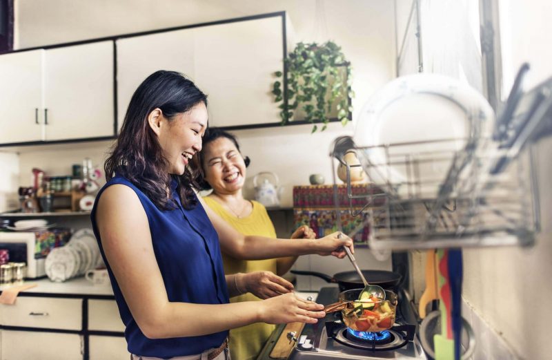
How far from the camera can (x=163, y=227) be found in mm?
998

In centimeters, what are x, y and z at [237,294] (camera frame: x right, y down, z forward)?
(-14, 40, 128)

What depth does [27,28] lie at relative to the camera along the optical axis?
2852mm

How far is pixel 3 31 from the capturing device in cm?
283

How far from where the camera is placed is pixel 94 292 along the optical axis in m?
2.04

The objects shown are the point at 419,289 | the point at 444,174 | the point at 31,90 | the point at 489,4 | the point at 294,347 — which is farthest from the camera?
the point at 31,90

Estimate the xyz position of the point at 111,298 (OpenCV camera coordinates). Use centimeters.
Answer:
(-90, 65, 200)

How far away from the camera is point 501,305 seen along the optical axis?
0.75 metres

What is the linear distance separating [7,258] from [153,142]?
6.46 ft

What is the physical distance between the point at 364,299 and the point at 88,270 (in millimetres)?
2039

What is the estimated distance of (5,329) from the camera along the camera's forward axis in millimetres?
2150

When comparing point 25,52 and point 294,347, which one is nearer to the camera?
point 294,347

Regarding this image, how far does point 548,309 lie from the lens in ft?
1.84

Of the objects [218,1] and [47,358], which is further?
[218,1]

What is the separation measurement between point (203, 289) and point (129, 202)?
0.34 m

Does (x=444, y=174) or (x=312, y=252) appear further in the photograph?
(x=312, y=252)

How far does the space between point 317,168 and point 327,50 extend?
70 centimetres

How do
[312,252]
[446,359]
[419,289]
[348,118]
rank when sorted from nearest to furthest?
1. [446,359]
2. [312,252]
3. [419,289]
4. [348,118]

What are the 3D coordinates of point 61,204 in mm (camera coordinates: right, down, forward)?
(-1544, 174, 2639)

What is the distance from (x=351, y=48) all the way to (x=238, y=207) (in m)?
1.29

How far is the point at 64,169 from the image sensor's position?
8.91 feet

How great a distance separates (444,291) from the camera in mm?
519

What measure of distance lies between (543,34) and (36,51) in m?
2.78
